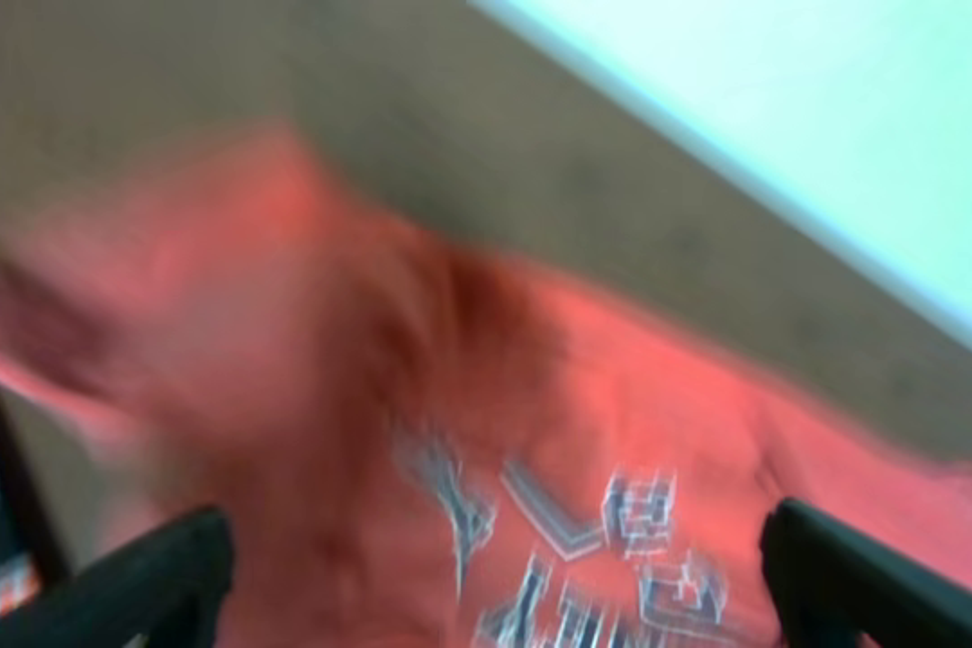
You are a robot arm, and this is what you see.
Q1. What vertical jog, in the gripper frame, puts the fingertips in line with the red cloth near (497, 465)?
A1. Down 10.4 cm.

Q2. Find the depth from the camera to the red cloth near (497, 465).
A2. 27.0 cm.

